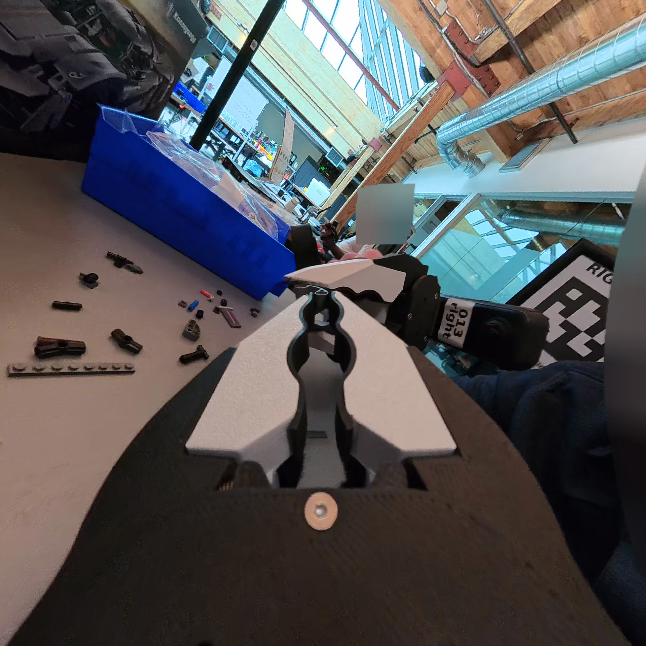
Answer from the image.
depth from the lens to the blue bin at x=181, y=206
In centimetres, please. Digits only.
35.9
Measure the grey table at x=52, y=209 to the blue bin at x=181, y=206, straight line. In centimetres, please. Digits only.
12.7
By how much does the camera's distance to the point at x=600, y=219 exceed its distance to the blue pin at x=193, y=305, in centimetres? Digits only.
266.0
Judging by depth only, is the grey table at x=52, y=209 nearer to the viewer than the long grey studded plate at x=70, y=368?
no
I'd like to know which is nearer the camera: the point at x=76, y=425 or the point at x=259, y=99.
point at x=76, y=425
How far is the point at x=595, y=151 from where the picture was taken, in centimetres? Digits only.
258.4
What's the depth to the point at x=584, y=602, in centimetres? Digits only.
4.2
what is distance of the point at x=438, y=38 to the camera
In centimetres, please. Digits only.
315.8
